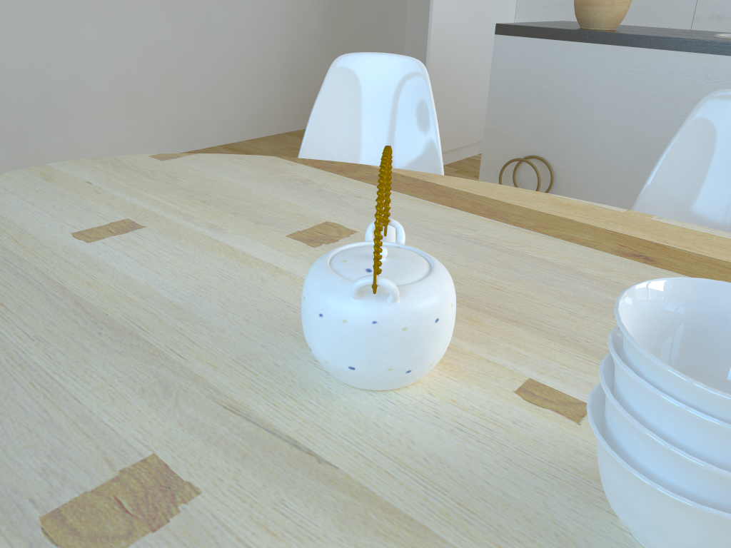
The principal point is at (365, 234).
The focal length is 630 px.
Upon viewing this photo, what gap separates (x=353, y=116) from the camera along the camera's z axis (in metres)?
1.74

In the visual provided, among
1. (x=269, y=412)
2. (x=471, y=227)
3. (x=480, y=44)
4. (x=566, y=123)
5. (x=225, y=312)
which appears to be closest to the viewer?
(x=269, y=412)

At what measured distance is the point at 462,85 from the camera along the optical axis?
12.9ft

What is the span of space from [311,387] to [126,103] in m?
3.54

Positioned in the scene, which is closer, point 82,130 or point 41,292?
point 41,292

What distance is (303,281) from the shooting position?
79cm

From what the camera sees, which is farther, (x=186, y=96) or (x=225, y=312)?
(x=186, y=96)

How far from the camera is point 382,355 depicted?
0.54m

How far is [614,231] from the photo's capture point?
99 centimetres

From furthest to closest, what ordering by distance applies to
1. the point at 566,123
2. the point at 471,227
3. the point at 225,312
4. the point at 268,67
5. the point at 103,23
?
the point at 268,67 → the point at 103,23 → the point at 566,123 → the point at 471,227 → the point at 225,312

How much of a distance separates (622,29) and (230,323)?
2.14 metres

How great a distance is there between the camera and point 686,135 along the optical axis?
1.38m

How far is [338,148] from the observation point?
1.75 metres

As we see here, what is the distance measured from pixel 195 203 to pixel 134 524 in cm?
67

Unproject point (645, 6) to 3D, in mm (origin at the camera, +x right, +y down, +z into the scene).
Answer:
(1628, -1326, 3672)

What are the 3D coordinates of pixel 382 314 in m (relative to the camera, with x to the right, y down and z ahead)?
(0.01, 0.07, 0.53)

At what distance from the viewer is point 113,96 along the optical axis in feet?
12.0

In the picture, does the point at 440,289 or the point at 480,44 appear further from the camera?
the point at 480,44

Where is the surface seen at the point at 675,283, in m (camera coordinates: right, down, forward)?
(0.22, 0.04, 0.45)

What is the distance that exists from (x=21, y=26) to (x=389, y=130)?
2.44 meters

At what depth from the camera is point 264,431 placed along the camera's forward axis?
523mm

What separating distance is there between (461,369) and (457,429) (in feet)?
0.30

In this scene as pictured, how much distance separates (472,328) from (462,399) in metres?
0.13
